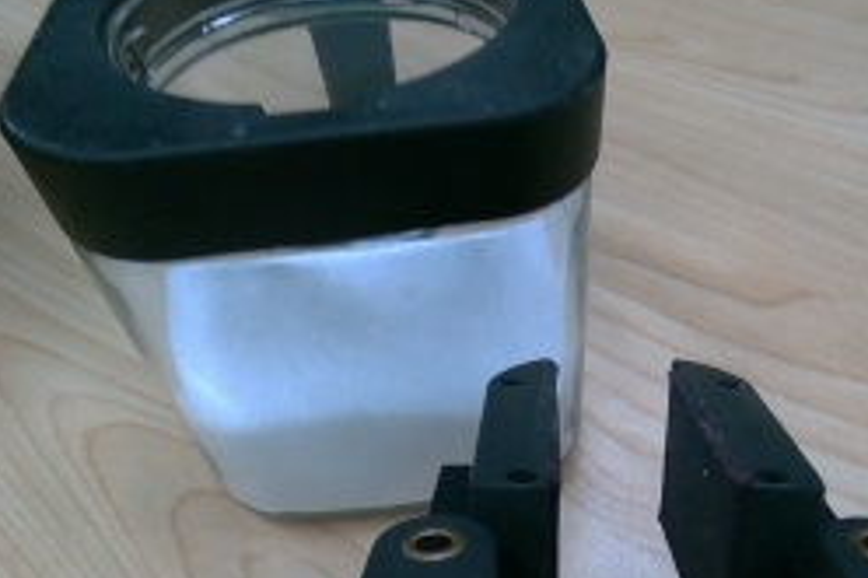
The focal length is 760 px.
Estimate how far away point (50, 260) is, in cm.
19.7
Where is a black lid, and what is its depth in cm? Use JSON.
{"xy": [169, 176], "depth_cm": 8.3}
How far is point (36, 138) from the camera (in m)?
0.083
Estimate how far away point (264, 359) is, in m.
0.114
